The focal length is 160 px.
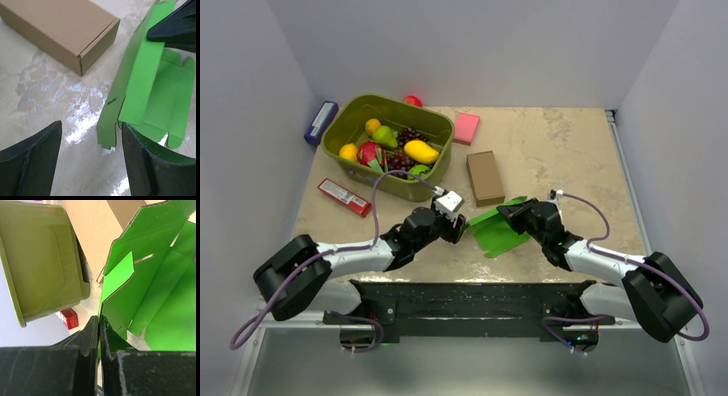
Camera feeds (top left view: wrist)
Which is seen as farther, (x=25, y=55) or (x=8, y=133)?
(x=25, y=55)

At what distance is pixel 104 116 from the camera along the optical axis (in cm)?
20.3

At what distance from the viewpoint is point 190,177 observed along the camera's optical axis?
4.4 centimetres

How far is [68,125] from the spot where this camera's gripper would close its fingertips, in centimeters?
8.6

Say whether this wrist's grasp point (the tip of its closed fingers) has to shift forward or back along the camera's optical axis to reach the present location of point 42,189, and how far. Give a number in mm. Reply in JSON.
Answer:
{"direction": "back", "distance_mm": 49}

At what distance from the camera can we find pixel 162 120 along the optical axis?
23.5 centimetres

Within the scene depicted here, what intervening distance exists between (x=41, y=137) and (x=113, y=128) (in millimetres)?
83

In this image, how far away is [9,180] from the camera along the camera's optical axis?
0.202 feet

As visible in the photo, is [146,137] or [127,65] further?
[127,65]

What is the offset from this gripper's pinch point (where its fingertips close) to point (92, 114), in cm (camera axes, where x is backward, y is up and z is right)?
(-8.5, 0.1, -0.1)

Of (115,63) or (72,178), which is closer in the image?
(72,178)

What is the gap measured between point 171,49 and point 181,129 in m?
0.143

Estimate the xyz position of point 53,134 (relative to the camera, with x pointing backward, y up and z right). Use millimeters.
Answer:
(-120, -28, -34)

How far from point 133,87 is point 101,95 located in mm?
91

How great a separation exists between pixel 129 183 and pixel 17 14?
0.252m

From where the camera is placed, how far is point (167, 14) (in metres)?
0.172

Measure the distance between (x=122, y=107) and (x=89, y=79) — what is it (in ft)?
0.373

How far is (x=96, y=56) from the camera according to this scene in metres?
0.254

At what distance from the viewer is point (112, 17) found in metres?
0.233

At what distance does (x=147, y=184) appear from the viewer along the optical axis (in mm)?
72

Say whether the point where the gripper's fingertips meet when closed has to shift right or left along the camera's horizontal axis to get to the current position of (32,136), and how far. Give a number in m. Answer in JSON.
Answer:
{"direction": "left", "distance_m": 0.037}

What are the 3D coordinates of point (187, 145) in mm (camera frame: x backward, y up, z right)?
(-225, -68, 129)

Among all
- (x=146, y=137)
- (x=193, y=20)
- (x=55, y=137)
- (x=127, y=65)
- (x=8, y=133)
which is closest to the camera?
(x=146, y=137)

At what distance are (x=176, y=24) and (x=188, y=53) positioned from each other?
0.154 m

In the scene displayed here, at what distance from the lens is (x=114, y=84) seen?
0.710 ft

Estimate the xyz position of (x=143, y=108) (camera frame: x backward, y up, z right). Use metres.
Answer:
(-0.152, -0.010, 0.043)

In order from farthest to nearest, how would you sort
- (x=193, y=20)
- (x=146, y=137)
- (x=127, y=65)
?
(x=127, y=65)
(x=193, y=20)
(x=146, y=137)
